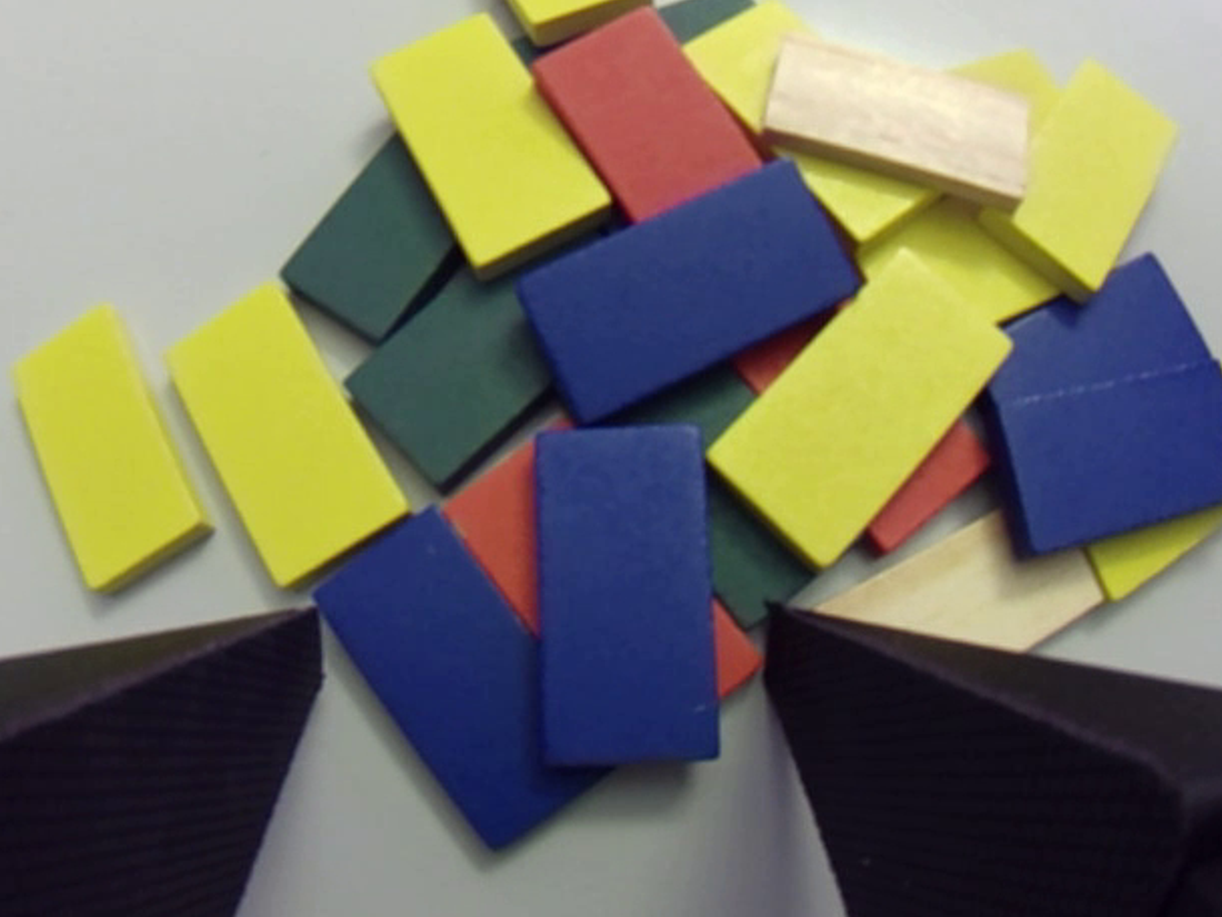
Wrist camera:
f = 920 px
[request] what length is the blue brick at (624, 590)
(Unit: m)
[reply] 0.042 m
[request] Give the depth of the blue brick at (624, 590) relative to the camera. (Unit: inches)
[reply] 4.3 in
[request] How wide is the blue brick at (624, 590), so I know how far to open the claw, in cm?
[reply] 2.1 cm
